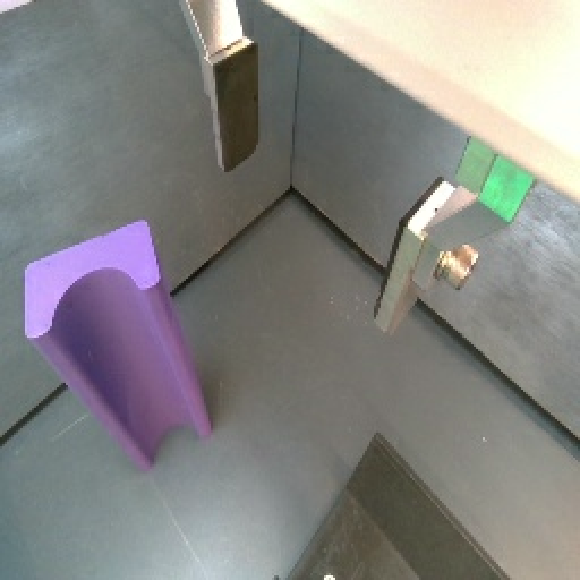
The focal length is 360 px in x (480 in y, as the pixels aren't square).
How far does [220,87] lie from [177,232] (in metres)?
0.214

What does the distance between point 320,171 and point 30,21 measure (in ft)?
0.892

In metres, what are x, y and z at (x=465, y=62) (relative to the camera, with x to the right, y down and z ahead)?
(0.033, -0.031, 0.064)

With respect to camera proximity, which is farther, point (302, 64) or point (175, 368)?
point (302, 64)

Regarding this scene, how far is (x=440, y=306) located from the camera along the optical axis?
32.3cm

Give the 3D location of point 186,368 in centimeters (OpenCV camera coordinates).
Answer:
(-5.9, 3.5, 21.7)

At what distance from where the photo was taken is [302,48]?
1.325 ft

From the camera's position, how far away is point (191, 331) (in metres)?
0.330

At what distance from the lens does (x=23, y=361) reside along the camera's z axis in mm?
282

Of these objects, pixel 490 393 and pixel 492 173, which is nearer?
pixel 492 173

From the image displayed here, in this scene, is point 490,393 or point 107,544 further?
point 490,393

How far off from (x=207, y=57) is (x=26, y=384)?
0.261 metres

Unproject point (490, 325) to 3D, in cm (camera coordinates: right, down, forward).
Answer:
(17.8, 2.1, 30.2)

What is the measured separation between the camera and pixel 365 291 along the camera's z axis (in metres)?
0.350

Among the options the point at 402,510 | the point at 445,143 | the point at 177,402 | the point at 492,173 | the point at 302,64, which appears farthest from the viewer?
the point at 302,64

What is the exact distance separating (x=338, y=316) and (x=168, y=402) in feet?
0.531

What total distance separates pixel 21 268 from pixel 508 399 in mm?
407

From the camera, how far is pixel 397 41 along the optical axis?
0.227 feet

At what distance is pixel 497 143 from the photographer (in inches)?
2.54

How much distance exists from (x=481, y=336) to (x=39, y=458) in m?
0.371

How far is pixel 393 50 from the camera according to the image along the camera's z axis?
0.070 meters

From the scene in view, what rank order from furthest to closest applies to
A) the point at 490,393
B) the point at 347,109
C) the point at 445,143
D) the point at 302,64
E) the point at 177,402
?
the point at 302,64 > the point at 347,109 > the point at 445,143 > the point at 490,393 > the point at 177,402

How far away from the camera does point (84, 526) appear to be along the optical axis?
0.254 m
